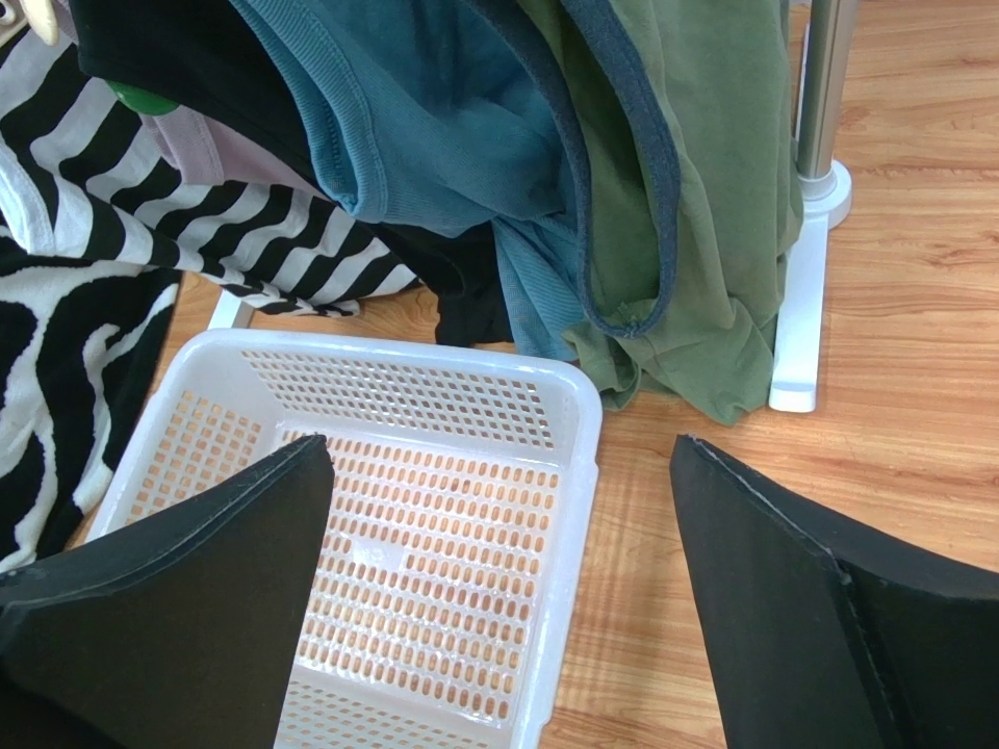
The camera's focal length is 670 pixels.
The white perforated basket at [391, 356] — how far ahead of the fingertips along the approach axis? ~0.224 m.
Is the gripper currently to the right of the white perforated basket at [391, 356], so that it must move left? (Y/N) Y.
